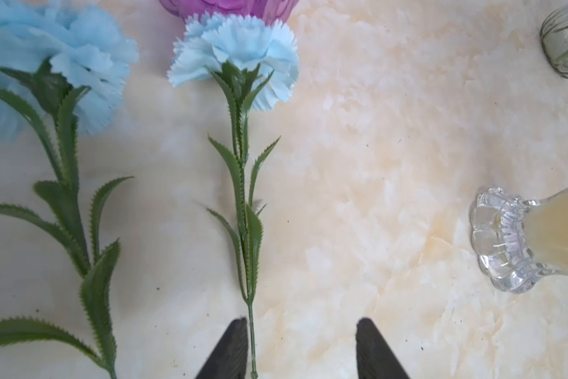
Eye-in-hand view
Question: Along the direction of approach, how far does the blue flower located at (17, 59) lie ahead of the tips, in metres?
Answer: 0.055 m

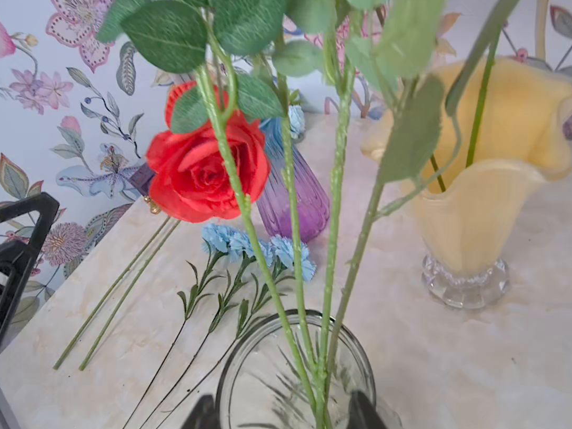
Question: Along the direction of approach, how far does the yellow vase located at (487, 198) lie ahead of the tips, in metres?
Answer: 0.170 m

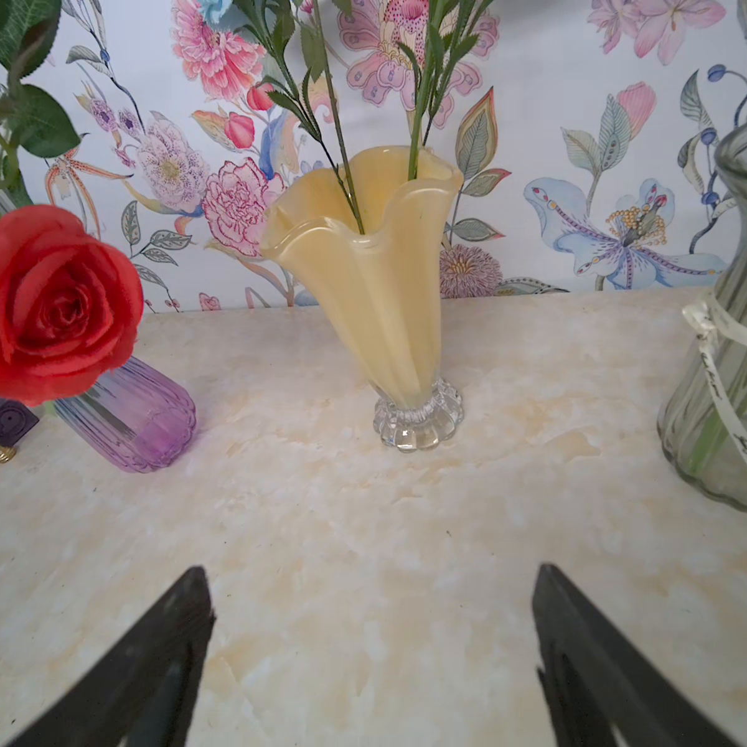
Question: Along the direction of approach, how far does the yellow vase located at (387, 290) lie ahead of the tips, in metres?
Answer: 0.204 m

